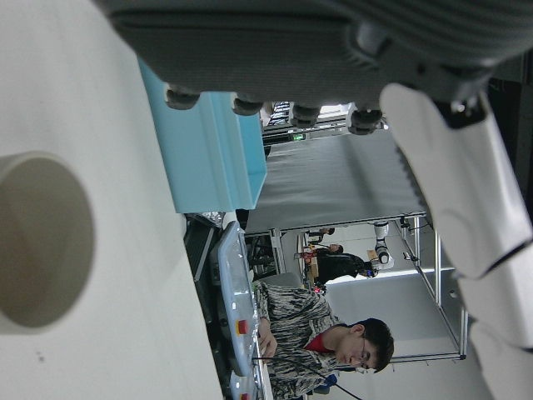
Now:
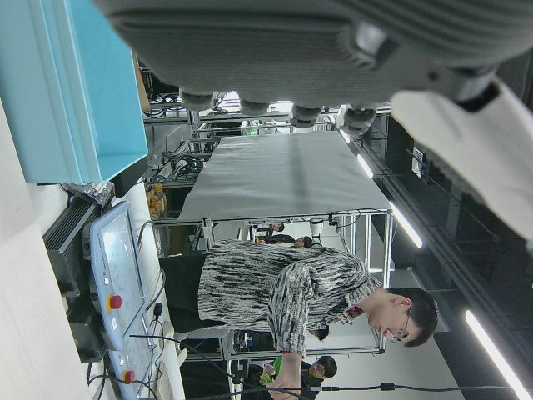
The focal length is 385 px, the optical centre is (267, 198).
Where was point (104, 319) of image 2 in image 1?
[234, 344]
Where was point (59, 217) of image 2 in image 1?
[184, 241]
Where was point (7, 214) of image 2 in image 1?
[168, 248]
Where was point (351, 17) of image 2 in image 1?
on the gripper
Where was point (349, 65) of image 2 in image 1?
on the gripper
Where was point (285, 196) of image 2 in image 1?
[349, 200]
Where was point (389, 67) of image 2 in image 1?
on the gripper
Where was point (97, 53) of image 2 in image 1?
hidden
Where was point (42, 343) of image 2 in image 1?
[198, 377]
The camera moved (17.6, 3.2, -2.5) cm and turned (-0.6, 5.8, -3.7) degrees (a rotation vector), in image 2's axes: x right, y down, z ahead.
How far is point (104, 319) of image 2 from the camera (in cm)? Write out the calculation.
Same point in image 1: (234, 344)
Lens distortion: small
With the camera's turn undone = (234, 344) rotated by (0.6, -5.8, 3.7) degrees = (185, 338)
Shift in x = 185 - 104 = 81 px
Pixels from centre = 185 - 267 = -82 px
Depth = (focal length * move right - pixels from centre * move ahead) / shift = (385 * 17.6 - (-82) * (-2.5)) / 81 = (6776 - 205) / 81 = 6571 / 81 = 81.1 cm
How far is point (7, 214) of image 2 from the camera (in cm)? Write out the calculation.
Same point in image 1: (168, 248)
Lens distortion: small
With the camera's turn undone = (168, 248) rotated by (0.6, -5.8, 3.7) degrees = (122, 237)
Shift in x = 122 - 7 = 115 px
Pixels from centre = 122 - 267 = -145 px
Depth = (focal length * move right - pixels from centre * move ahead) / shift = (385 * 17.6 - (-145) * (-2.5)) / 115 = (6776 - 362.5) / 115 = 6413.5 / 115 = 55.8 cm
